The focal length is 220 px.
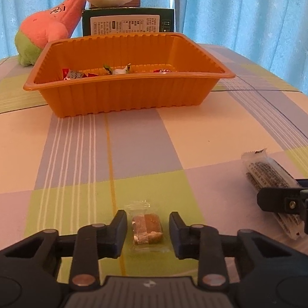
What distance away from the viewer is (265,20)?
663 millimetres

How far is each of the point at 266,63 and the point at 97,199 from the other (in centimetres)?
87.8

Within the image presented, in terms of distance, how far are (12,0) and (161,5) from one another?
0.589m

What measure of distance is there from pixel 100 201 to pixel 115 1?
1.437 feet

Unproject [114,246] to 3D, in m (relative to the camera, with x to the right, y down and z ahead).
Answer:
(-0.017, 0.040, 0.090)

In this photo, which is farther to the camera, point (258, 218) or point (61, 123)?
point (61, 123)

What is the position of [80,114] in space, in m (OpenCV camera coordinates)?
(-0.099, -0.054, 0.286)

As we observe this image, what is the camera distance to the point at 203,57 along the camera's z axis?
332mm

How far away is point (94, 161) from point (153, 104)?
12.5cm

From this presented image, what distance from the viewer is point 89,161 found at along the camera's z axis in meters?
0.220

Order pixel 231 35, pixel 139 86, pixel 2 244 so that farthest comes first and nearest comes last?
1. pixel 231 35
2. pixel 139 86
3. pixel 2 244

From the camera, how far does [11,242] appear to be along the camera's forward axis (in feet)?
0.465

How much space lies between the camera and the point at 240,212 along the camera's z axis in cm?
18.1

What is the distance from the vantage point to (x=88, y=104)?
273 mm

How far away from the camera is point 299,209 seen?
0.382 feet

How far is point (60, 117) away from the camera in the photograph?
0.279 meters

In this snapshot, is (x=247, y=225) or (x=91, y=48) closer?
(x=247, y=225)
